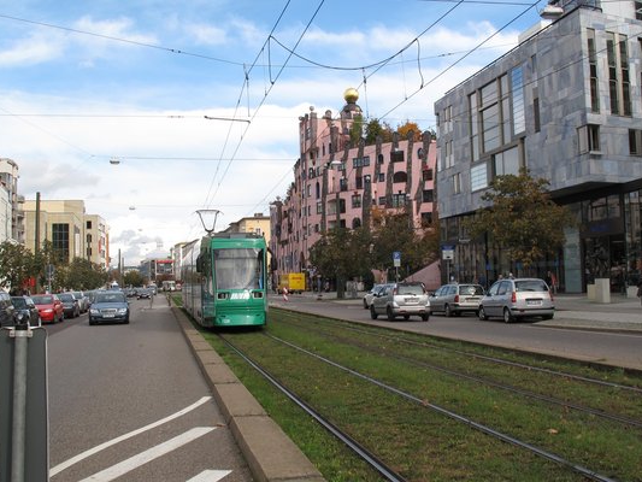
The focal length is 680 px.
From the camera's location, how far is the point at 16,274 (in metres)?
49.8

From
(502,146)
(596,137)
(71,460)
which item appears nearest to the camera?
(71,460)

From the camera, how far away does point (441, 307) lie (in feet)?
109

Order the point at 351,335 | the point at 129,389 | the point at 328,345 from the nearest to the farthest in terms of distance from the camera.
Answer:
the point at 129,389 < the point at 328,345 < the point at 351,335

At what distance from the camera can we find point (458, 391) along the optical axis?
9517 millimetres

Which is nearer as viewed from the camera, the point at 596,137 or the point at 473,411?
the point at 473,411

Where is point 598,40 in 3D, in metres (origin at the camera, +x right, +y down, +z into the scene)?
(16.73, -12.11, 40.79)

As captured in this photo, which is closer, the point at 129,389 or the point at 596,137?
the point at 129,389

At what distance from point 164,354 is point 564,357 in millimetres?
9352

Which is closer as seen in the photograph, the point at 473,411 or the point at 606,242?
the point at 473,411

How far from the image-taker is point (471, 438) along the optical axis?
6.72m

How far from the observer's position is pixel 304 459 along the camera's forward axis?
18.7ft

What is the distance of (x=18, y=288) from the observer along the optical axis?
166ft

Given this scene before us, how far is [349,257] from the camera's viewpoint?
58.3 metres

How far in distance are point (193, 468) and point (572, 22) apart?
41.3 metres

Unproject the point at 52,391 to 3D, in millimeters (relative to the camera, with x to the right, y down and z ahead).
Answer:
(-4400, 2458, 11256)

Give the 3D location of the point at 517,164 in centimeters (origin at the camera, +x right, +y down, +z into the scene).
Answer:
(1383, -539, 4770)

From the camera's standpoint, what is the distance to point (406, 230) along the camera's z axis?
63.9 metres

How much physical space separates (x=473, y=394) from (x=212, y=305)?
1444 centimetres

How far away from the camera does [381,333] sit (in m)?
21.7

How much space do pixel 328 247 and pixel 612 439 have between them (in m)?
52.9

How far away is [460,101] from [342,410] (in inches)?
2000

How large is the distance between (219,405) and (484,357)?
6613 mm
